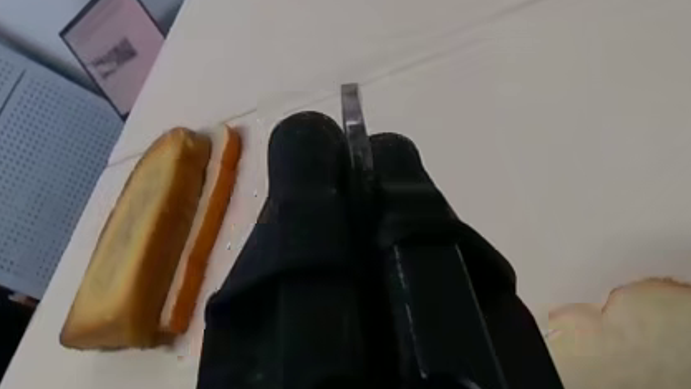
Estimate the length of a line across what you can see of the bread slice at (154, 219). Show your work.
Real size ≈ 13.9 cm
Edges: (103, 348), (190, 131)
Size in pixels = sqrt((190 - 103)^2 + (348 - 131)^2) = 234 px
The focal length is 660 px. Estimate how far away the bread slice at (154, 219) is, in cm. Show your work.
Depth = focal length * real size / size in pixels = 660 * 13.9 / 234 = 39.2 cm
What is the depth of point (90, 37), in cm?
117.0
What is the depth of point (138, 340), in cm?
34.9
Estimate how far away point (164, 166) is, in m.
0.413
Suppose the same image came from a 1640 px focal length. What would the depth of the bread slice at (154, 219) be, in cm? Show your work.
Depth = focal length * real size / size in pixels = 1640 * 13.9 / 234 = 97.4 cm
